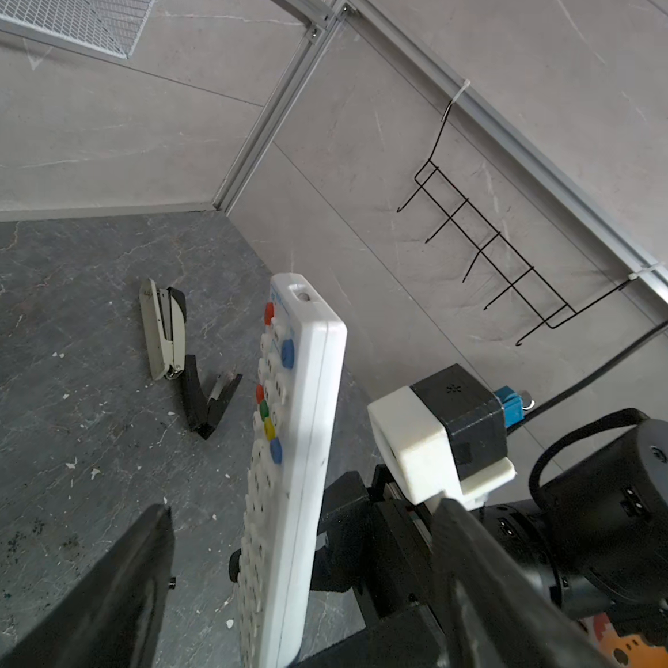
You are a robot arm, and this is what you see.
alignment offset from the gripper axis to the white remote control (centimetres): 0.2 to the right, 3.3 up
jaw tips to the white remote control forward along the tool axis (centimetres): 3.3
